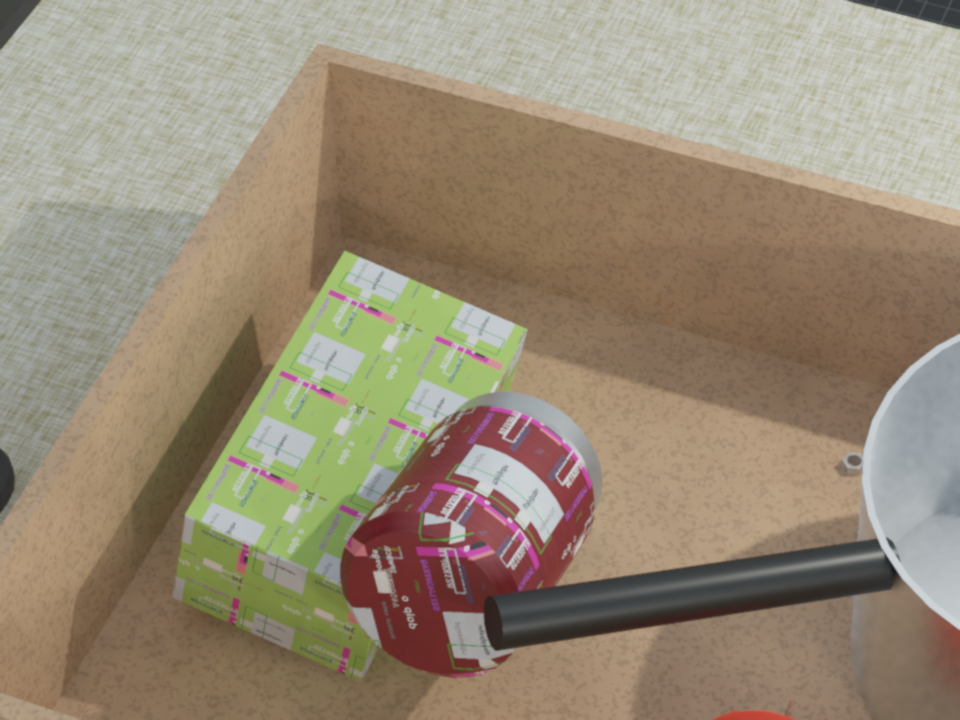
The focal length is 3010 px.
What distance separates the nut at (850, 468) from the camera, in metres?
1.39m.
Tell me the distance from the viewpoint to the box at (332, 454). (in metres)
1.31m.
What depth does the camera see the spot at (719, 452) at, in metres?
1.40m.
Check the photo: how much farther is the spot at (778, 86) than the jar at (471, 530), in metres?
0.38m.
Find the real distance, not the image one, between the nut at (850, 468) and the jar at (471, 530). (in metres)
0.26m.
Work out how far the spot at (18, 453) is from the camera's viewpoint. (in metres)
1.42m.
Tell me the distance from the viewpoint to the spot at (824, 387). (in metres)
1.43m.
